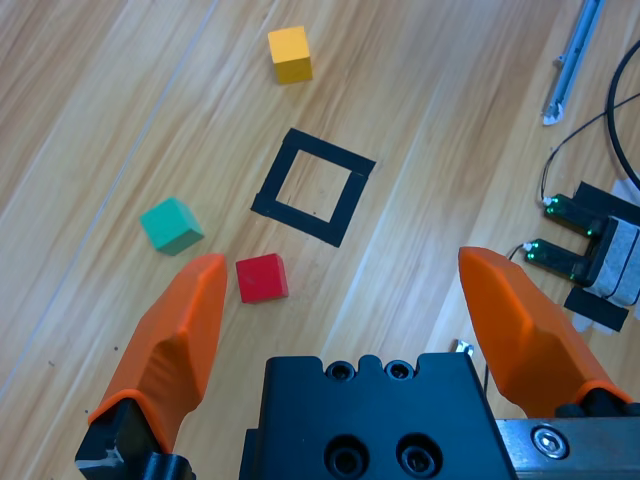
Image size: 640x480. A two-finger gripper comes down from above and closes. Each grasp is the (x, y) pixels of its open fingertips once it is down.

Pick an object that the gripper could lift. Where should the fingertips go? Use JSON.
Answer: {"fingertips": [[143, 234], [211, 229]]}

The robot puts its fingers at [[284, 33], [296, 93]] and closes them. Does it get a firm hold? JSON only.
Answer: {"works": true}

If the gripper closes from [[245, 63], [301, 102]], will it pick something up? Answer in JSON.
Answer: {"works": false, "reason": "slips"}

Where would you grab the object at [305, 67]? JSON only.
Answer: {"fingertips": [[265, 67], [318, 57]]}

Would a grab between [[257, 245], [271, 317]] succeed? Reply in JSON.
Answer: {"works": true}

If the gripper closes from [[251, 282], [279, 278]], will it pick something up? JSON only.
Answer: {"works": false, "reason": "too_narrow"}

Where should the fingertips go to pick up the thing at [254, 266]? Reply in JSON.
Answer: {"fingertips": [[235, 286], [295, 274]]}

